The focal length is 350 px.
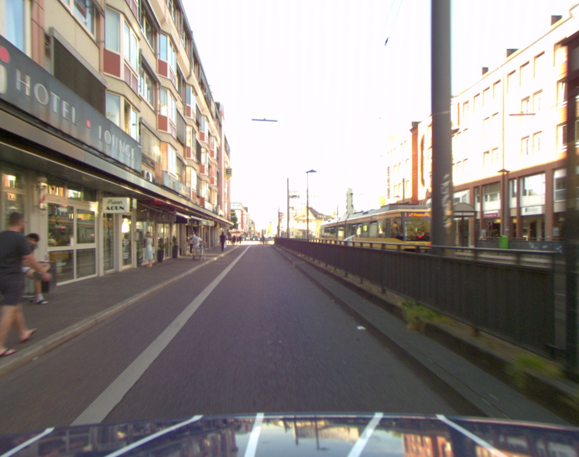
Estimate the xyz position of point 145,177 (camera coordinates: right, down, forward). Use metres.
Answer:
(-5.80, -2.02, 13.52)

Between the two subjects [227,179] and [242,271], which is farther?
[227,179]

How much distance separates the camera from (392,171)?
6025 centimetres

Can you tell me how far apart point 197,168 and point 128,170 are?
1595 centimetres

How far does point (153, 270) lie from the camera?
583 inches

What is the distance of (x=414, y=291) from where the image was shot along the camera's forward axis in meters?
5.37

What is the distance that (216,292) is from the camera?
32.9ft

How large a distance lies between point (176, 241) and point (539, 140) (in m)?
29.5

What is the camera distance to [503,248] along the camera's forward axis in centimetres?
1924

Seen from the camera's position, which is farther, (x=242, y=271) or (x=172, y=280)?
(x=242, y=271)

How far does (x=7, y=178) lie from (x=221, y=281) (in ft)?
22.8

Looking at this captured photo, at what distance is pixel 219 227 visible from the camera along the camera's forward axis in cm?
4488

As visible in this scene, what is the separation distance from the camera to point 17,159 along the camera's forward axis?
6220 millimetres

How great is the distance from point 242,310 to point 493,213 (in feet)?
113

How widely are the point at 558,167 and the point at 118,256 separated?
3082 centimetres

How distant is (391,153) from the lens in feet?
201

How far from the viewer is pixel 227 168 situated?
4832 cm

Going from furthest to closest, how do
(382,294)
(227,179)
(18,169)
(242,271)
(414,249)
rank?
1. (227,179)
2. (414,249)
3. (242,271)
4. (18,169)
5. (382,294)

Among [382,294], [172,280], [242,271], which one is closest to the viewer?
[382,294]

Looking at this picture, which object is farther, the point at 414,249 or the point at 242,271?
the point at 414,249

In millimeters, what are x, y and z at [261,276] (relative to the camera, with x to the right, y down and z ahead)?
(-1186, 1910, 13813)

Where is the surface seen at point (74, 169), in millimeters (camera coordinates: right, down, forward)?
(-5274, -1427, 8189)

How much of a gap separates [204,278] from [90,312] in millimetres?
6481
